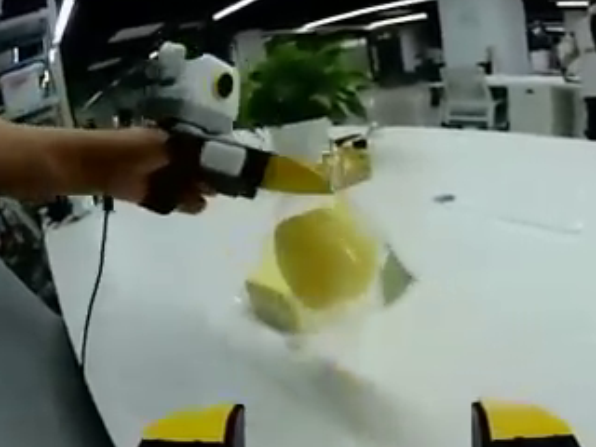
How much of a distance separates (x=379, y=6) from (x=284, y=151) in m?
5.018

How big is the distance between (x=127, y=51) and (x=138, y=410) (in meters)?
5.740

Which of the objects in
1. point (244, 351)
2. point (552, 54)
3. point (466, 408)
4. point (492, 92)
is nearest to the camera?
point (466, 408)

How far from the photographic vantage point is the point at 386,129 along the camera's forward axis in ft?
4.481

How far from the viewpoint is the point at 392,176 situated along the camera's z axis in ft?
2.694

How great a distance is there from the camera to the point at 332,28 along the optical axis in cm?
504.4

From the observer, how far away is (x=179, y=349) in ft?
1.318

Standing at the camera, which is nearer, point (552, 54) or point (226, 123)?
point (226, 123)

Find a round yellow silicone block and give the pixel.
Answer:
(325, 254)

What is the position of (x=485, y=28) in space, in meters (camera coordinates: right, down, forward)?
(2.448, -2.698, 4.452)

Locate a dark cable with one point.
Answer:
(92, 297)

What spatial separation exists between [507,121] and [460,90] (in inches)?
20.50

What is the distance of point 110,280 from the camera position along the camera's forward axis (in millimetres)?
612

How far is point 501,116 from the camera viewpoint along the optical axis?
2945 millimetres

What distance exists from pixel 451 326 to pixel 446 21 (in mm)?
5626

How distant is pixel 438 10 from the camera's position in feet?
15.637

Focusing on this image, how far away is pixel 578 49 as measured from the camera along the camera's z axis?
1.897m

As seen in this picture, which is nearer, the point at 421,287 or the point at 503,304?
the point at 503,304

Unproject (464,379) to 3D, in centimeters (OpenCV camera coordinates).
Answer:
(13.1, 12.6, 27.8)
